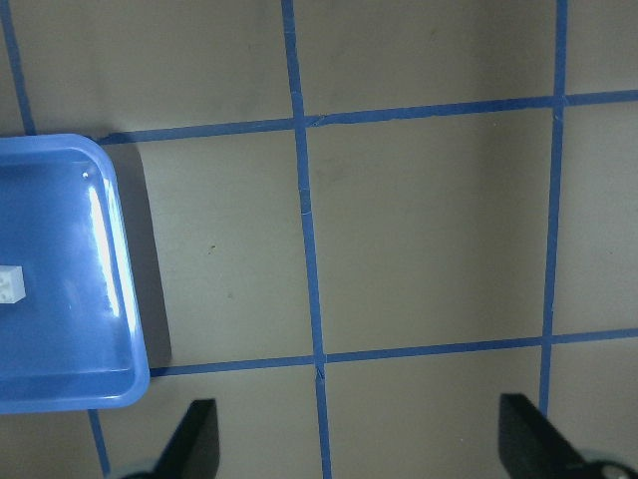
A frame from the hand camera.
How much distance separates the camera from the spot at pixel (194, 98)? Report lengths in cm.
Answer:
41.6 centimetres, roughly.
Give an estimate of the distance between the tray at (60, 299) and the spot at pixel (285, 438). Report lengths in cm.
Answer:
Around 27.6 centimetres.
Need depth of the spot at pixel (318, 340) from the camera. Report lengths in cm.
Answer:
Depth: 47.9 centimetres.
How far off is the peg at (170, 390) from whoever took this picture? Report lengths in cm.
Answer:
I can't find the peg in this picture.
